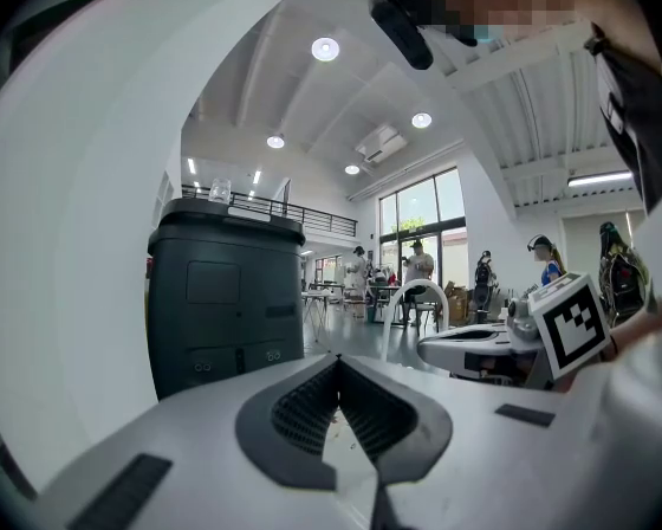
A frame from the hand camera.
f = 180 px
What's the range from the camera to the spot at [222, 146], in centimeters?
423.8cm
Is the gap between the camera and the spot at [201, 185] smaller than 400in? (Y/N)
Y
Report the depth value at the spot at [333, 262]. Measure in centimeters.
632.4cm
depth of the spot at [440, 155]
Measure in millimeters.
4023mm
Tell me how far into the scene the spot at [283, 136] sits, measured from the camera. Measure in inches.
178.2in
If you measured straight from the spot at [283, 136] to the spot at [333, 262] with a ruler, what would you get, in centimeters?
435.2cm
